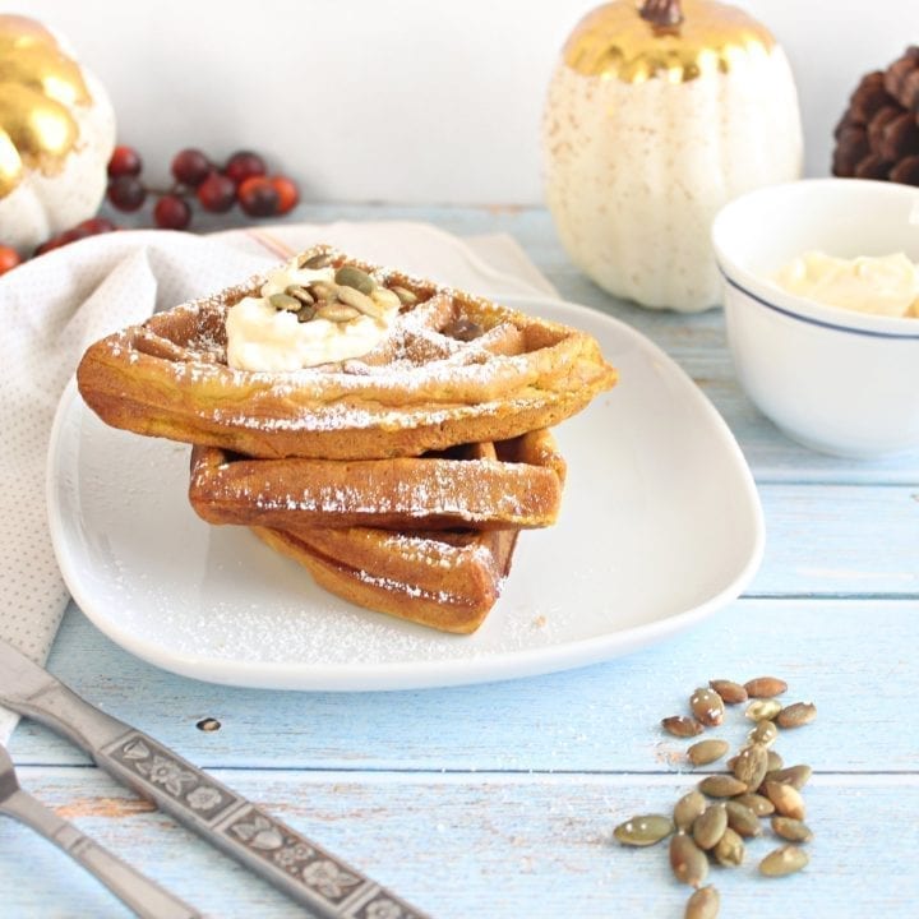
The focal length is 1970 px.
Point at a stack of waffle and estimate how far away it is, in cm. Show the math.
Pixel: (365, 434)
Opposite edges: (78, 373), (564, 472)
Size in pixels = sqrt((564 - 78)**2 + (472 - 373)**2) = 496 px
Actual size ~ 11.3 cm
Depth = focal length * actual size / size in pixels = 1970 * 11.3 / 496 = 44.9 cm
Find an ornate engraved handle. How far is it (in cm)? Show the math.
Pixel: (250, 834)
Opposite edges: (105, 747), (426, 918)
Size in pixels = sqrt((426 - 105)**2 + (918 - 747)**2) = 364 px
Actual size ~ 7.3 cm
Depth = focal length * actual size / size in pixels = 1970 * 7.3 / 364 = 39.5 cm
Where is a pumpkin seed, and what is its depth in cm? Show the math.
Pixel: (643, 830)
Opposite edges: (613, 835), (673, 825)
Size in pixels = sqrt((673 - 613)**2 + (835 - 825)**2) = 61 px
Actual size ~ 1.2 cm
Depth = focal length * actual size / size in pixels = 1970 * 1.2 / 61 = 38.8 cm
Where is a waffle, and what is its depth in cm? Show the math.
Pixel: (356, 388)
Opposite edges: (81, 388), (613, 373)
Size in pixels = sqrt((613 - 81)**2 + (388 - 373)**2) = 532 px
Actual size ~ 12.2 cm
Depth = focal length * actual size / size in pixels = 1970 * 12.2 / 532 = 45.2 cm
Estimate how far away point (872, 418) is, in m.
0.51
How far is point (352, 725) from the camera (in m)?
0.43
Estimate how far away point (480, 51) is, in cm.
65.1
